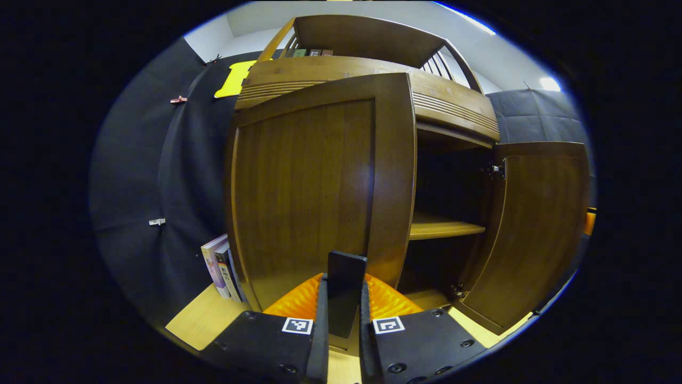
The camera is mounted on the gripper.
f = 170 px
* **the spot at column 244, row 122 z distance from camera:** 213 millimetres.
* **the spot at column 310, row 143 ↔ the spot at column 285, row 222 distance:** 109 millimetres.
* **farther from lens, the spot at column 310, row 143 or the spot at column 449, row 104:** The spot at column 449, row 104.
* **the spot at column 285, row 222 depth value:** 197 millimetres.
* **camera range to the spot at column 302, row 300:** 89 millimetres.
